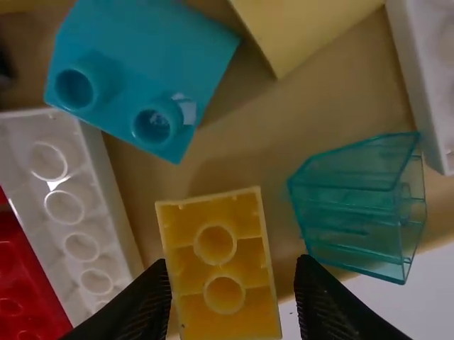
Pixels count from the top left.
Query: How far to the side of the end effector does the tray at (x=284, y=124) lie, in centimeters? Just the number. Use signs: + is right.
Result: 1.6
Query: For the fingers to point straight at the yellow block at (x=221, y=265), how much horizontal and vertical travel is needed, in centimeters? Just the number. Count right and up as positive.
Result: (-0.4, 1.3)
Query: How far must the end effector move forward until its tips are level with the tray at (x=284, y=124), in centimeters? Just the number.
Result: 1.6
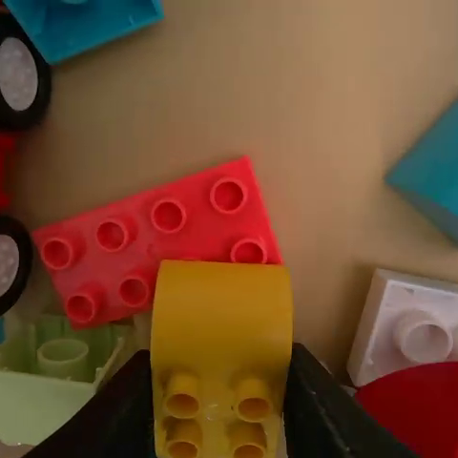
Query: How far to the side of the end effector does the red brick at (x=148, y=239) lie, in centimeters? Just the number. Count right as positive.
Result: -1.9
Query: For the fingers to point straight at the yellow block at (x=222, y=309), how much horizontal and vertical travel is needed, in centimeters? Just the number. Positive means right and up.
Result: (0.1, 2.0)
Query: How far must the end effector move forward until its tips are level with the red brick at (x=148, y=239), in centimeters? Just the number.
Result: 1.8
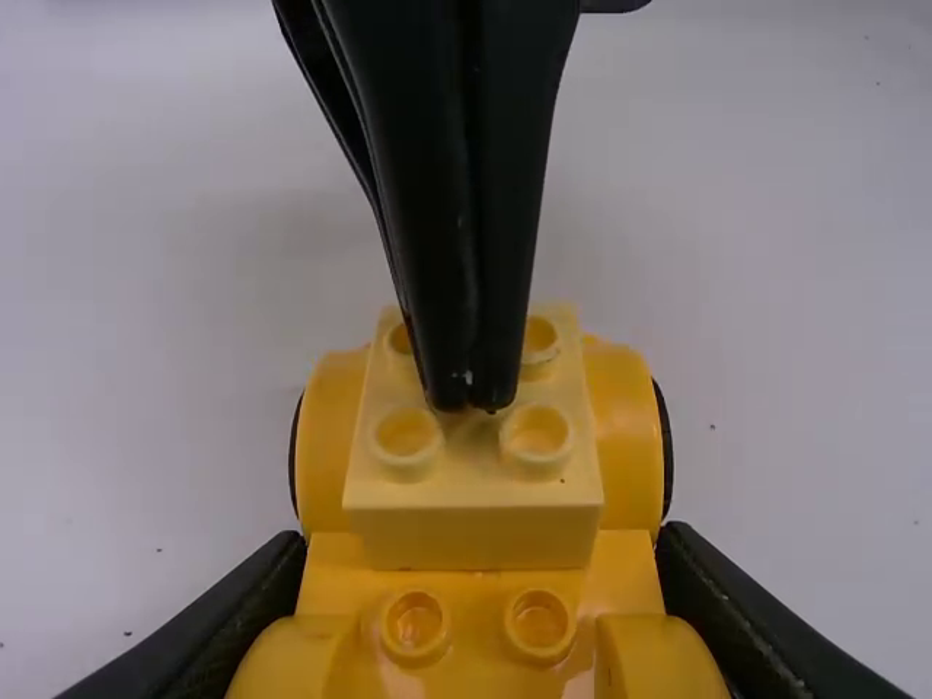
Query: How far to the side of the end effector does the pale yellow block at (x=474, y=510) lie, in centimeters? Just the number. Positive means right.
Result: -0.1
